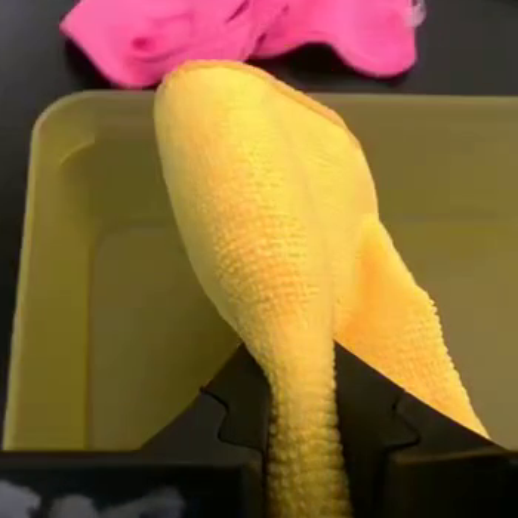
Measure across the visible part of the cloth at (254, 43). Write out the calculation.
Real size: about 20.1 cm
Edge pixels: (76, 43), (413, 43)
Size in the image = 413 - 76 = 337 px
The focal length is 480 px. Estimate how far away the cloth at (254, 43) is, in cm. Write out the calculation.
Depth = focal length * real size / size in the image = 480 * 20.1 / 337 = 28.6 cm
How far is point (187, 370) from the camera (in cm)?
18.9
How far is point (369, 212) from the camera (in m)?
0.136
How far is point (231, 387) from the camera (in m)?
0.076
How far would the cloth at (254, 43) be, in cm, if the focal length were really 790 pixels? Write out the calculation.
Depth = focal length * real size / size in the image = 790 * 20.1 / 337 = 47.1 cm
